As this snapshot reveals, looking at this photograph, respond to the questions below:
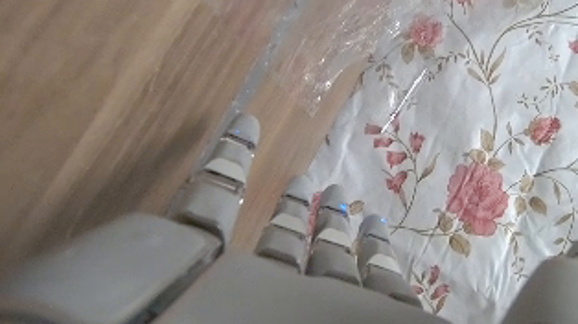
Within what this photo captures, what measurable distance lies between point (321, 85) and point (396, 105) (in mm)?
190

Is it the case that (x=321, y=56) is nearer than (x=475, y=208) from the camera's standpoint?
Yes

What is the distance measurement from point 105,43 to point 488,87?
1.575 ft

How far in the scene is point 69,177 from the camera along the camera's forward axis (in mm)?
149

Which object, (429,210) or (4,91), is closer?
(4,91)

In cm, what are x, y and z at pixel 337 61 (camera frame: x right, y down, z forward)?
(4.7, -8.3, 36.9)

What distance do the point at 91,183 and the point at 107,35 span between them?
51 mm

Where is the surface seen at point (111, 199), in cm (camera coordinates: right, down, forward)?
(-6.4, 1.4, 17.5)

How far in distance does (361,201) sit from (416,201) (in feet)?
0.230

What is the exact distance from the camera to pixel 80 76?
5.22 inches

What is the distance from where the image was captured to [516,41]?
0.500m

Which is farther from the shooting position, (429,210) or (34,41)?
(429,210)

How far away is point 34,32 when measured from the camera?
115mm

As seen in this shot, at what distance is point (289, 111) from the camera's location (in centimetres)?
32.0

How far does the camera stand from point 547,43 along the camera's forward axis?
0.494 metres

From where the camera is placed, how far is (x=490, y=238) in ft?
1.528

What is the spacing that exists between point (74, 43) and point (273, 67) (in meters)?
0.135

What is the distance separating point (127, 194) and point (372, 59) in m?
0.409

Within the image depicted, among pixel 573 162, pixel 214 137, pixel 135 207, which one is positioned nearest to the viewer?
pixel 135 207

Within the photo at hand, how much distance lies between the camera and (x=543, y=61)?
1.613 feet

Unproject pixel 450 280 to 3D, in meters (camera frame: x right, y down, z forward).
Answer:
(0.199, 0.136, 0.470)

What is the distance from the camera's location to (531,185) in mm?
466

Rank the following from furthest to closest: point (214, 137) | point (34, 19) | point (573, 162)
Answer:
point (573, 162) > point (214, 137) > point (34, 19)
